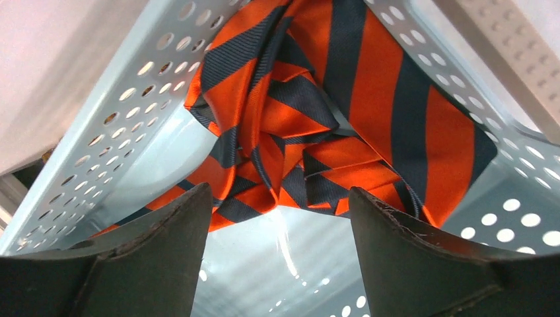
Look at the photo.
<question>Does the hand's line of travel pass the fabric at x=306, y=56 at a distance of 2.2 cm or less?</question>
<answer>no</answer>
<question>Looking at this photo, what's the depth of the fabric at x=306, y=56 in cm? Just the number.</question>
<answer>16.3</answer>
